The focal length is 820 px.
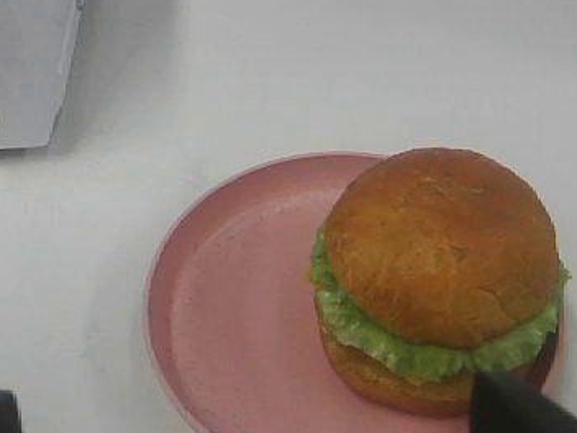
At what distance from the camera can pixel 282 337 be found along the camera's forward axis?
1.386 ft

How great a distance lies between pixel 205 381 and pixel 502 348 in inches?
5.56

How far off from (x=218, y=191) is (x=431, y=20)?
0.274 metres

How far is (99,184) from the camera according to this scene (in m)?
0.502

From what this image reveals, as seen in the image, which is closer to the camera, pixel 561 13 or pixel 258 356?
pixel 258 356

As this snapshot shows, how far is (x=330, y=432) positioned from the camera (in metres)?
0.386

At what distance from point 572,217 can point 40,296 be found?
312mm

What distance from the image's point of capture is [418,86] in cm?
58.6

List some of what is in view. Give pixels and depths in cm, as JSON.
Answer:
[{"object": "round golden-brown-bunned burger", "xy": [440, 281], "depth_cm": 34.2}, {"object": "round pink plate", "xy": [231, 338], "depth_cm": 42.1}]

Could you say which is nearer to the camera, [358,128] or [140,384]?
[140,384]

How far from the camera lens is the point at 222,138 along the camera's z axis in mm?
537

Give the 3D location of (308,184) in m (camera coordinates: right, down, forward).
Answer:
(0.012, -0.019, 0.482)

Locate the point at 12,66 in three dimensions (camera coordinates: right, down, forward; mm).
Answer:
(-157, -86, 460)

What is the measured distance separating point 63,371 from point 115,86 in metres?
0.238

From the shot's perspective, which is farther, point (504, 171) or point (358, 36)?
point (358, 36)

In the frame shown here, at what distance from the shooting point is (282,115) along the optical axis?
0.557 metres

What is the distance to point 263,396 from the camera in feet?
1.305

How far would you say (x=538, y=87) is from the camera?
0.590 meters
